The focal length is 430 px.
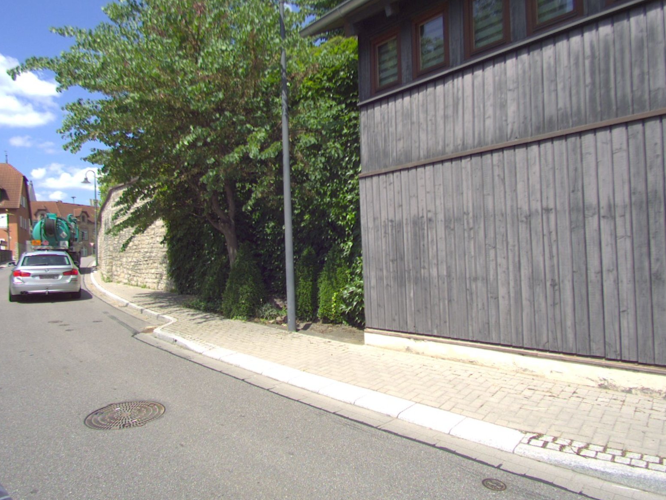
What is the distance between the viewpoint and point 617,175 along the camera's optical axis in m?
4.23

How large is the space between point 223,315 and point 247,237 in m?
2.45

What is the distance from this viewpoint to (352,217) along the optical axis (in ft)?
29.4

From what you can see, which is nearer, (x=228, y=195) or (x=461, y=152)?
(x=461, y=152)

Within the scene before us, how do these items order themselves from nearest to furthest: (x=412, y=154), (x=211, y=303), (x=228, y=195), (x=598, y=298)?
(x=598, y=298) < (x=412, y=154) < (x=211, y=303) < (x=228, y=195)

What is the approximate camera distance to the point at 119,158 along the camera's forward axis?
9684 millimetres

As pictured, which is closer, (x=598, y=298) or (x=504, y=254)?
(x=598, y=298)

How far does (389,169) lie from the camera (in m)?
6.02

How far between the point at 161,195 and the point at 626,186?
37.3ft

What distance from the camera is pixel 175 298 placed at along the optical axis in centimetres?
1229

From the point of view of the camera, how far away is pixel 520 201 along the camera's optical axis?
4.85 meters

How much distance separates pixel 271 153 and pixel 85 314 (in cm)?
639

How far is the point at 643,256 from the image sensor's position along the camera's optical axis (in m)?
4.10

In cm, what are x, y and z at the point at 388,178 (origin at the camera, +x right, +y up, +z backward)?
(77, 97, -602)

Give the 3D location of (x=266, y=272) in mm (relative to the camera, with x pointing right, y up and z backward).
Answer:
(-1698, -560, -10784)

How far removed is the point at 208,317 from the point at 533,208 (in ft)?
22.3

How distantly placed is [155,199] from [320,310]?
6771 millimetres

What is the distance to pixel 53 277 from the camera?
11442 mm

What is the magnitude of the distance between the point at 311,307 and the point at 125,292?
8640 millimetres

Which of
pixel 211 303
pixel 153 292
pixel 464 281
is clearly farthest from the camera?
pixel 153 292

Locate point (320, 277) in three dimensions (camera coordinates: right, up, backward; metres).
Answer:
(-0.29, -0.58, -9.06)

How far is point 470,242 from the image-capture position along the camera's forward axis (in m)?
5.26

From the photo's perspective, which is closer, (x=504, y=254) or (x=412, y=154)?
(x=504, y=254)
